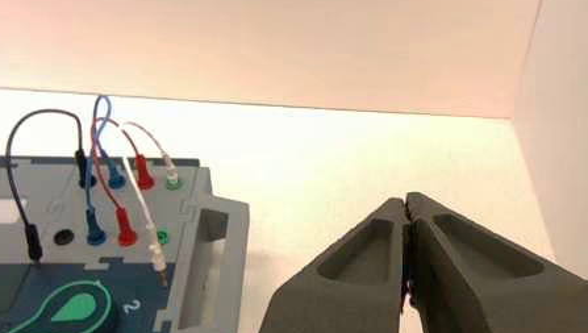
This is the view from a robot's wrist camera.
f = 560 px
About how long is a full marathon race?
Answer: About 42.2 kilometres
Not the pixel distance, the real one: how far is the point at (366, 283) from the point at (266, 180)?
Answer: 518 mm
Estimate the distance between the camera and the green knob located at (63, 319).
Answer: 374 mm
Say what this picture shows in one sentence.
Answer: A dark gripper hovers over a pale surface next to a grey device with coloured cables plugged into it.
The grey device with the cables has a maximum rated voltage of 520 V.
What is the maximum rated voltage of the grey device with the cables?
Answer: Its maximum rated voltage is 520 V.
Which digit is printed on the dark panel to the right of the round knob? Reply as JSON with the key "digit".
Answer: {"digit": 2}
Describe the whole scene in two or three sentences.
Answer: On the left, part of a grey and dark blue box with a handle-like side sits on a bright, pale surface, with several thin leads looping above it. Two dark gripper fingers reach in from the bottom right. The rest of the view is plain, with pale walls behind and to the right.
